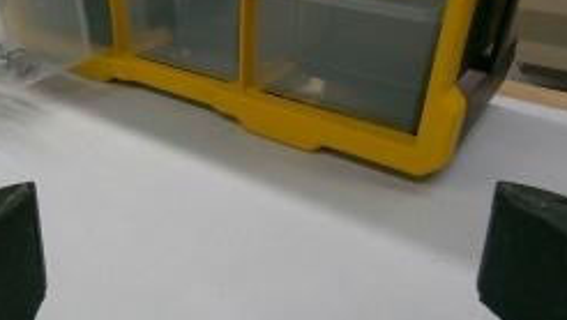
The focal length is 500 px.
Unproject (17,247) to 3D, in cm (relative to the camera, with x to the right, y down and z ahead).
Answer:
(-4.5, 1.5, 8.0)

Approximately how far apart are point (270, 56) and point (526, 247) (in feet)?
0.801

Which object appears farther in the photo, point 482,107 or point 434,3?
point 482,107

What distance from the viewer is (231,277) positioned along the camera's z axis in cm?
21.7

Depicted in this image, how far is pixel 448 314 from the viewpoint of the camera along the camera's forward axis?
8.24 inches

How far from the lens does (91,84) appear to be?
394 millimetres

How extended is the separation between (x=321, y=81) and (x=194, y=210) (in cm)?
11.2

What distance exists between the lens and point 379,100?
0.961 ft

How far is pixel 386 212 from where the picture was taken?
0.872ft

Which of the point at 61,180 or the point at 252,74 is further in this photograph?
the point at 252,74

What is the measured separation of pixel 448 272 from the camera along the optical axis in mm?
230

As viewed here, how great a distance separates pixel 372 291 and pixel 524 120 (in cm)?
21.5

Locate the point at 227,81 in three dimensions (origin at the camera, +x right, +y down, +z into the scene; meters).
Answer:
(-0.039, -0.054, 0.343)

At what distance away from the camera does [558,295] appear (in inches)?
3.43

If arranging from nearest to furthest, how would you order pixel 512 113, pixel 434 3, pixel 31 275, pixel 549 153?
pixel 31 275 → pixel 434 3 → pixel 549 153 → pixel 512 113

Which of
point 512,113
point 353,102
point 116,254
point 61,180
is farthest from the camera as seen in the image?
point 512,113

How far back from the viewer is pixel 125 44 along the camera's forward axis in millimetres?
381

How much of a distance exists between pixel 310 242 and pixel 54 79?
0.277 meters

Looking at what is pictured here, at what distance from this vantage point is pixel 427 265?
23.3 centimetres

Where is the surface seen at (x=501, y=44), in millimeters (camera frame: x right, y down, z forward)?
(125, -67, 312)

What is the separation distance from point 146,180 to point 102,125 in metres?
0.079

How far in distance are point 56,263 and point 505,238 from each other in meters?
0.189
